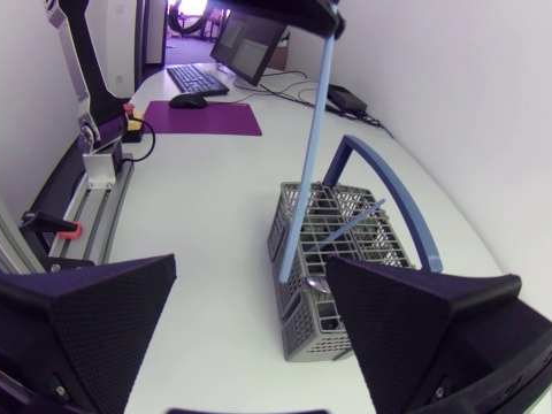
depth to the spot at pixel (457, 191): 68 centimeters.
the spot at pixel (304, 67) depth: 172 centimeters.
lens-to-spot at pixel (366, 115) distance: 103 centimeters.
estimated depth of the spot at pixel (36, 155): 115 centimeters.
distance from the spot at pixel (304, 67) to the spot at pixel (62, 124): 191 centimeters.
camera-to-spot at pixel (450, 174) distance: 70 centimeters.
